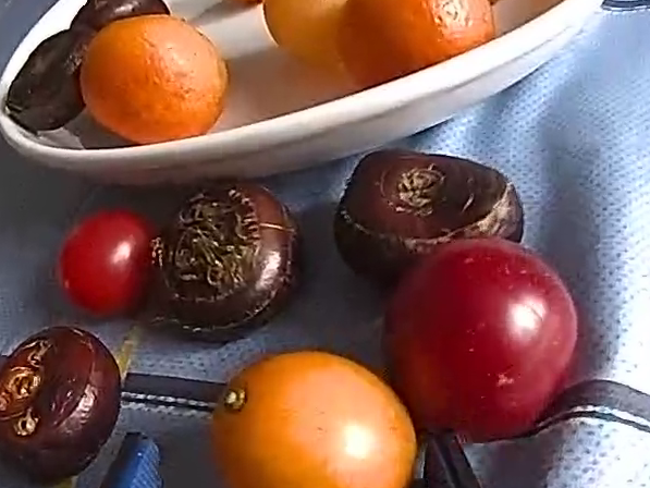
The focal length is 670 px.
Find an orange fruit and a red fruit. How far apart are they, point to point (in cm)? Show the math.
Orange fruit: pixel (310, 439), depth ≈ 10.7 cm
Red fruit: pixel (480, 326), depth ≈ 11.3 cm
Gap across the image ≈ 3.4 cm
Depth gap = 11.3 - 10.7 = 0.6 cm
Straight-line distance = sqrt(gap across the image^2 + depth gap^2) = sqrt(3.4^2 + 0.6^2) = 3.5 cm
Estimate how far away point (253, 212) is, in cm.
16.6
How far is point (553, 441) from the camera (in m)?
0.118
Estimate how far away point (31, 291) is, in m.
0.217
